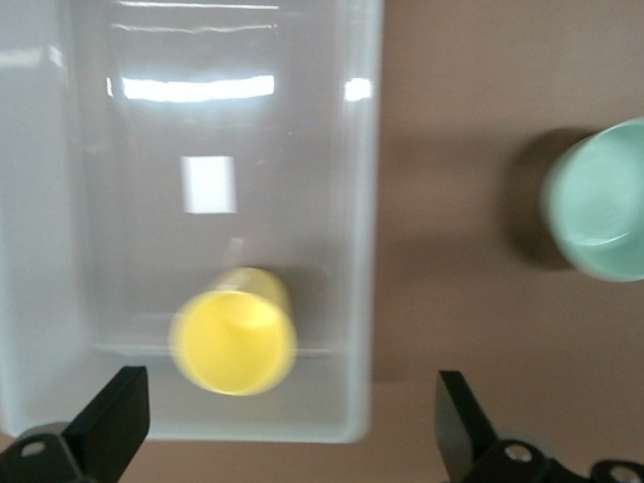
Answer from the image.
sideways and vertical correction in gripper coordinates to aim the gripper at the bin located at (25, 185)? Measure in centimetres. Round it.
left: 20cm, up: 7cm
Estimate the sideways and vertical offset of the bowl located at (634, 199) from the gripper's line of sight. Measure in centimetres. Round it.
right: 27cm, up: 5cm
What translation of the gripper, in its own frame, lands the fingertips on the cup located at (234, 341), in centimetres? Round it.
left: 6cm, down: 5cm, forward: 20cm
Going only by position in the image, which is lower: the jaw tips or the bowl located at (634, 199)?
the jaw tips
